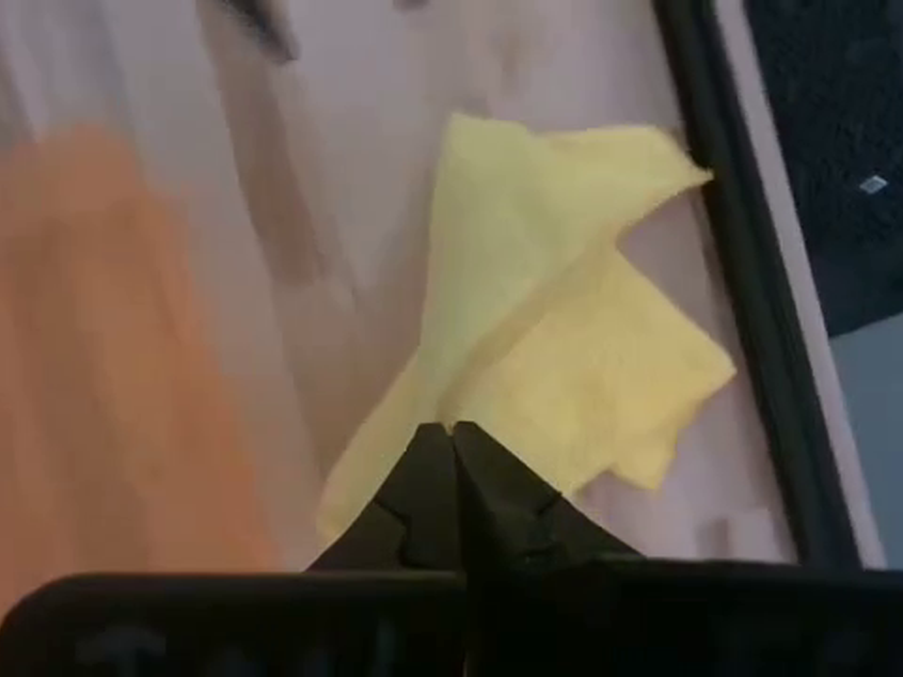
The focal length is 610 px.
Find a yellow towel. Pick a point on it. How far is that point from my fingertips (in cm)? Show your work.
Where the fingertips would meet: at (438, 445), depth ≈ 10.9 cm
Yellow towel: at (561, 358), depth ≈ 30.2 cm
Forward = object depth - fingertip depth = 30.2 - 10.9 = 19.3 cm
Right of the fingertips ≈ 8.0 cm
Down from the fingertips ≈ -1.0 cm
Total distance = √(forward² + right² + down²) = √(19.3² + 8.0² + (-1.0)²) = 20.9 cm
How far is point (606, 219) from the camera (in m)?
0.290
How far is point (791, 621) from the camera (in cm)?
3.5
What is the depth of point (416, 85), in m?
0.307
